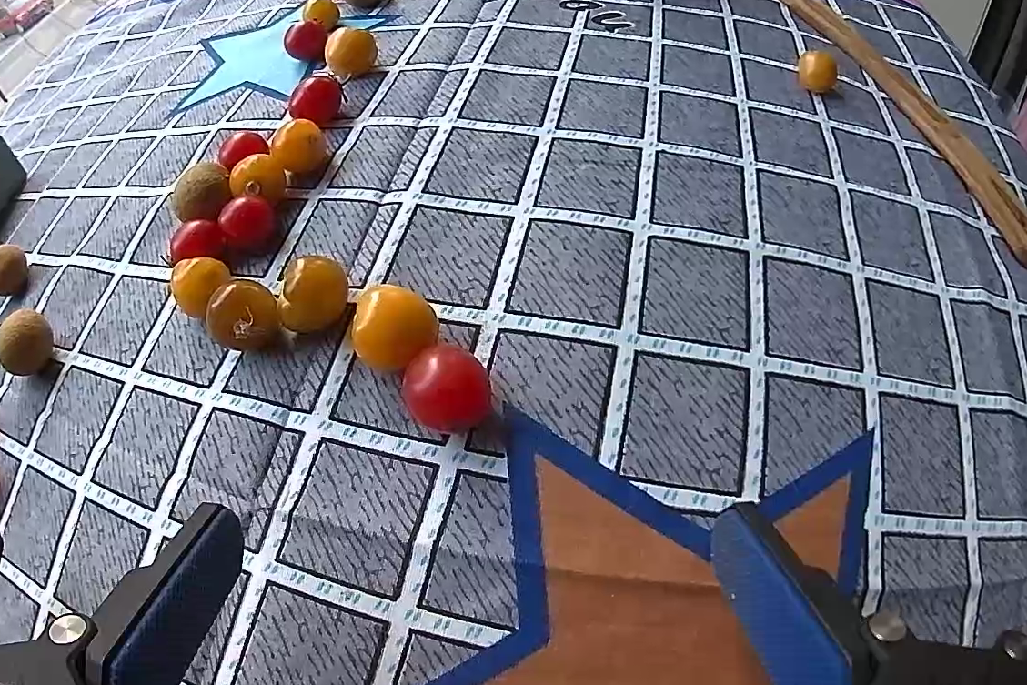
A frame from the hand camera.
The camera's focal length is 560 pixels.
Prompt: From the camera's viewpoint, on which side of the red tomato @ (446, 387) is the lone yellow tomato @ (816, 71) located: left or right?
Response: Right

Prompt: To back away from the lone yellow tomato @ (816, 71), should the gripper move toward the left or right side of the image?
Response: Left

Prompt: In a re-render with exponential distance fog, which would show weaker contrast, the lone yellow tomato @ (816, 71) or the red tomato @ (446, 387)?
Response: The lone yellow tomato

